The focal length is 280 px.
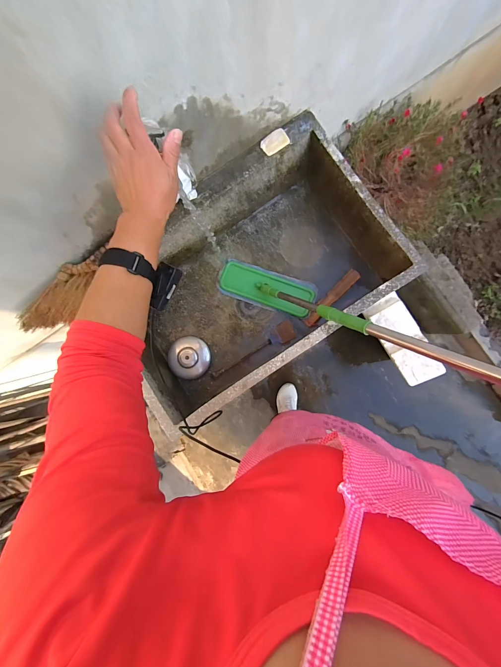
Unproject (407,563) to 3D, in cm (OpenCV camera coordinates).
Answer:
(10.9, 15.9, 19.1)

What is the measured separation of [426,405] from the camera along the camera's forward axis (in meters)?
1.344

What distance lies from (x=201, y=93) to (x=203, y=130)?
76 mm

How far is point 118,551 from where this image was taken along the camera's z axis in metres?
0.151

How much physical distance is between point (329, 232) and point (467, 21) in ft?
1.934

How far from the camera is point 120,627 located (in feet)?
0.421

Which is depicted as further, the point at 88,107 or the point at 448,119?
the point at 448,119

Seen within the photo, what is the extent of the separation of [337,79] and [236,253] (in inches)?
19.20

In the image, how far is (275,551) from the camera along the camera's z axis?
0.179 meters

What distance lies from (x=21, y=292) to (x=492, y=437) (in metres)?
1.951

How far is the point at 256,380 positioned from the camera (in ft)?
2.237

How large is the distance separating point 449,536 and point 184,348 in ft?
2.556

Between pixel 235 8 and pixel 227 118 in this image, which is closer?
pixel 235 8

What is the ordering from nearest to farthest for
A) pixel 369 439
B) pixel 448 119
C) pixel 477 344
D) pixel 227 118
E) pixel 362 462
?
pixel 362 462 < pixel 227 118 < pixel 369 439 < pixel 448 119 < pixel 477 344

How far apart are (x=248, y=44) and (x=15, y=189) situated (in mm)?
469

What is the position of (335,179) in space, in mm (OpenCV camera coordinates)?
(222, -401, 717)

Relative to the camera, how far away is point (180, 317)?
921mm

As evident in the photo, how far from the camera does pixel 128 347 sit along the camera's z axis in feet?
1.148

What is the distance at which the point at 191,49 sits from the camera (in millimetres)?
428

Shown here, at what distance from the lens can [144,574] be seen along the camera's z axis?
147 millimetres

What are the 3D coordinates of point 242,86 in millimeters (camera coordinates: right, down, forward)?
(-16, -479, 535)

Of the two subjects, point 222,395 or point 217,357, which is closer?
point 222,395

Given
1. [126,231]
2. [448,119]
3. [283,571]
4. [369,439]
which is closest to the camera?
[283,571]
